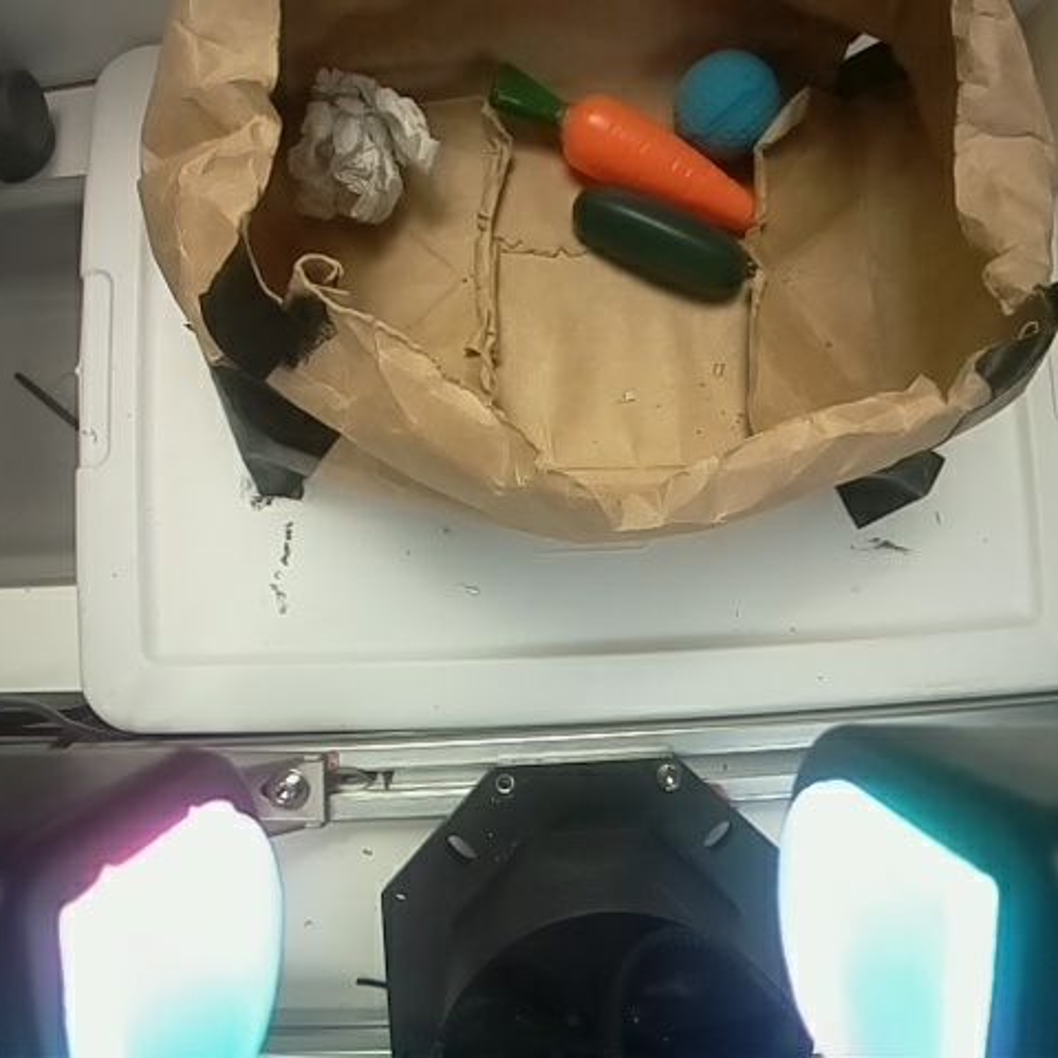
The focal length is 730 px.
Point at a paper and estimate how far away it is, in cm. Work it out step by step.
Location: (360, 148)
Edge pixels: (337, 217), (387, 86)
Size in the image = sqrt((387 - 337)**2 + (217 - 86)**2) = 140 px
Real size ~ 5.1 cm
Distance = focal length * real size / size in the image = 730 * 5.1 / 140 = 26.6 cm
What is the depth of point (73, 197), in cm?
31.4
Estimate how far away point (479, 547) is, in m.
0.288
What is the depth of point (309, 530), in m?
0.290
